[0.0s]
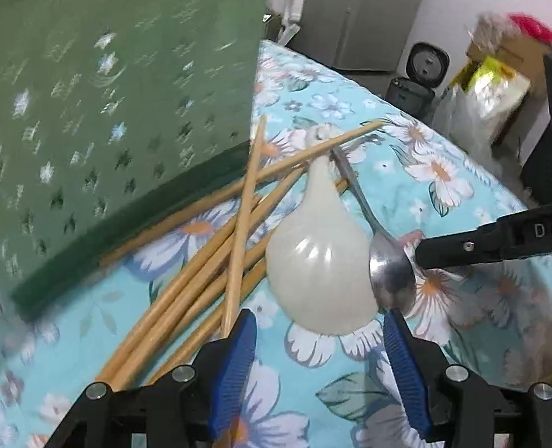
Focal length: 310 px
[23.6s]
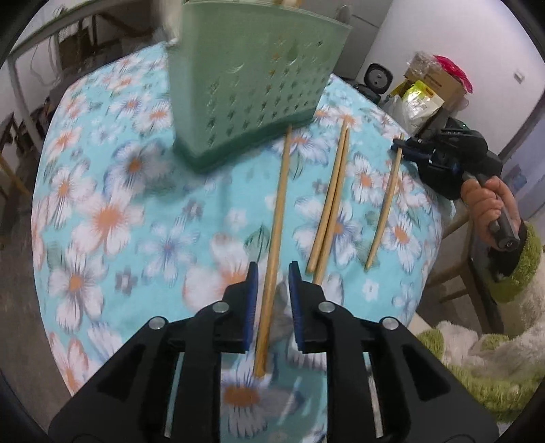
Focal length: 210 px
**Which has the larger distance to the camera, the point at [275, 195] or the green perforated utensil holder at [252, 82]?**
point at [275, 195]

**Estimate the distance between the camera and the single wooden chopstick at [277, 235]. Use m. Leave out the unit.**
0.154

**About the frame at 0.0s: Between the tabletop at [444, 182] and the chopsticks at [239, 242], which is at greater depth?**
tabletop

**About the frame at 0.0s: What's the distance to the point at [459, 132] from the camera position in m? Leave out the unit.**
1.093

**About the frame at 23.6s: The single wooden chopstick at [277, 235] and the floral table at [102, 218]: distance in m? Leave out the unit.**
0.142

